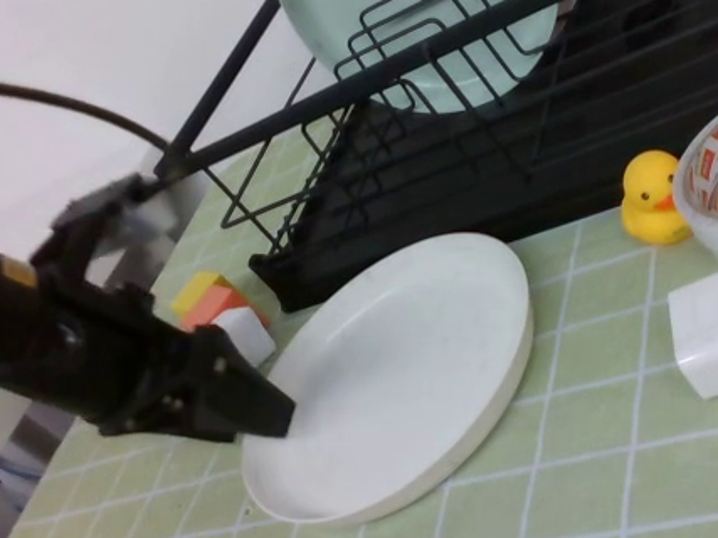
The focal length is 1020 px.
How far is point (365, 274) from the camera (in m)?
0.612
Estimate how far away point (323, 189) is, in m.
0.697
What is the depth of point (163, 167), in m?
0.609
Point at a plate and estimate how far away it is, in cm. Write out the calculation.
Location: (402, 374)
Endpoints: (266, 510), (518, 258)
Apparent size = sqrt((518 - 266)^2 + (510 - 258)^2) = 356 px
Physical size ≈ 18.6 cm
Distance from the camera = focal length * physical size / apparent size = 1020 * 18.6 / 356 = 53.3 cm
